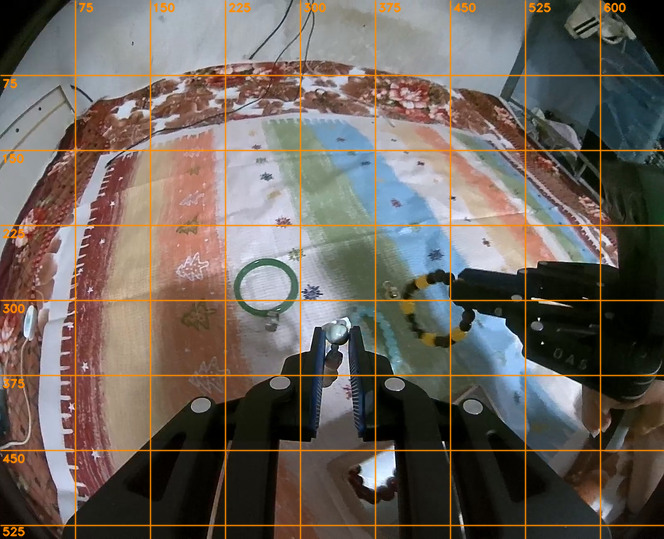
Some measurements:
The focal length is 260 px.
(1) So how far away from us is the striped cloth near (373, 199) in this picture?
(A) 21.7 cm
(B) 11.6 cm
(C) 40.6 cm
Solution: C
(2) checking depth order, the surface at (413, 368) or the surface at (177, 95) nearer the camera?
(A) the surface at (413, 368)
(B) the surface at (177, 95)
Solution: A
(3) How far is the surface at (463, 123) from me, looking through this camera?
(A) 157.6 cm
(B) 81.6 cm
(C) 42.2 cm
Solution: B
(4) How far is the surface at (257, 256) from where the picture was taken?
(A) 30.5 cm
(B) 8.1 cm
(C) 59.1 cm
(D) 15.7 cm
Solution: A
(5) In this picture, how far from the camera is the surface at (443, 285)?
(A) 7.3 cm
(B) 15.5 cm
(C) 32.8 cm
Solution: C
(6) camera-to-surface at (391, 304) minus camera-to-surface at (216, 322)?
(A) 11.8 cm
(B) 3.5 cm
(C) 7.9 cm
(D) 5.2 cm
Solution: D
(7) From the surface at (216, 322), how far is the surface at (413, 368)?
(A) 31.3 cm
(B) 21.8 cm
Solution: B
